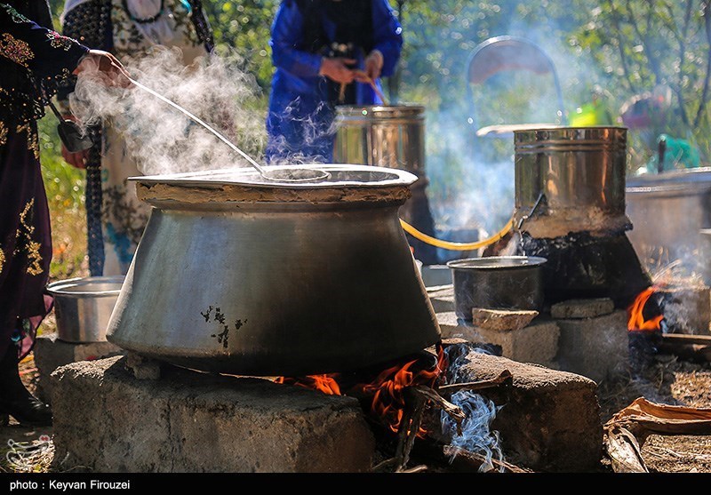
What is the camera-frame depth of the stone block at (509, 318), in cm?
395.9
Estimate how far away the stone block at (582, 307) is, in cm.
427.0
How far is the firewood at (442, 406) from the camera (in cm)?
261.9
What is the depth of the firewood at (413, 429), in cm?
260.4
